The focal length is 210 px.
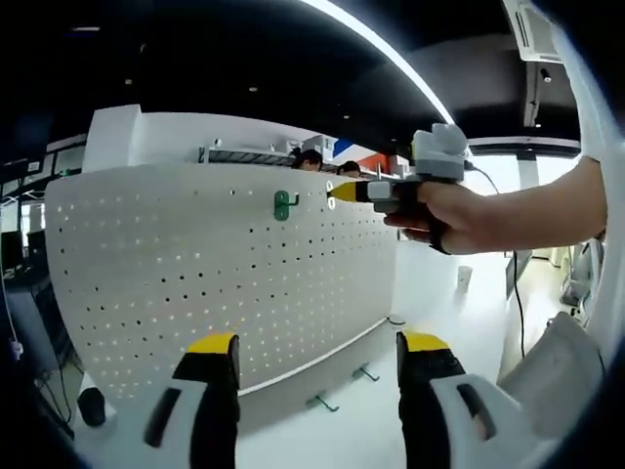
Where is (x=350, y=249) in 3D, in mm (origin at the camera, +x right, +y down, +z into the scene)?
(68, 21, 408)

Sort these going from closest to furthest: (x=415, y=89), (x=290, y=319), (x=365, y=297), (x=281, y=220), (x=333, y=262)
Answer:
(x=281, y=220)
(x=290, y=319)
(x=333, y=262)
(x=365, y=297)
(x=415, y=89)

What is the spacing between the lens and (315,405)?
0.850ft

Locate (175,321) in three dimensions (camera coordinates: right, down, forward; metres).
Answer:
(-0.184, 0.108, 0.209)

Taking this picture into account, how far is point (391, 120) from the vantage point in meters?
3.177

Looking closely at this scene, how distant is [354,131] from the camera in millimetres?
3522

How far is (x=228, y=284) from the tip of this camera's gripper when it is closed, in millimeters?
177

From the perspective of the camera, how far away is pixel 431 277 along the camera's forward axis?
0.854 metres

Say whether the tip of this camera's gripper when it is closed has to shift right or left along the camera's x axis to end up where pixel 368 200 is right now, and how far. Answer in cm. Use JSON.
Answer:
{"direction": "right", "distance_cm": 6.9}

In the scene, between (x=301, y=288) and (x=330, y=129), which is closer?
(x=301, y=288)

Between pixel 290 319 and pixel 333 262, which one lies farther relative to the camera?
pixel 333 262

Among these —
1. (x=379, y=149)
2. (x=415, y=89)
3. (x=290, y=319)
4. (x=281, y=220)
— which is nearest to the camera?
(x=281, y=220)

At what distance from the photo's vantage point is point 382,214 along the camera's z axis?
47.4cm

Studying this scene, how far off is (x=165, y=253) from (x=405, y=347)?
256 millimetres

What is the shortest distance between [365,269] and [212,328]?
33.4 centimetres

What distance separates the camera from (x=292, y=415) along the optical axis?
234 millimetres

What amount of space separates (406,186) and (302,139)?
3394 millimetres

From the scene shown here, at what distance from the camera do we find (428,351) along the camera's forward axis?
0.078m

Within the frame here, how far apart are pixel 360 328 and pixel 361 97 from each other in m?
3.176

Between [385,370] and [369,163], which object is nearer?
[385,370]

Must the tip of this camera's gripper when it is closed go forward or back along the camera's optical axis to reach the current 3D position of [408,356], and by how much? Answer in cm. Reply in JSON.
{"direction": "back", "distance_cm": 4.7}

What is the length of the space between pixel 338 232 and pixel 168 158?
8.756 feet

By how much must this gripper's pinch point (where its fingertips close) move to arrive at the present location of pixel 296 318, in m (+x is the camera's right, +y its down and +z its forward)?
(-0.031, 0.085, 0.212)

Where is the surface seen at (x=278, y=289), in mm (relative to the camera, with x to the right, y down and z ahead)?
(-57, 78, 310)

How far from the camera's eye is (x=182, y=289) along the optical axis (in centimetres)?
21.6

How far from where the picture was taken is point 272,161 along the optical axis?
2.763 m

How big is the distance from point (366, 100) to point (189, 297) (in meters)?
3.381
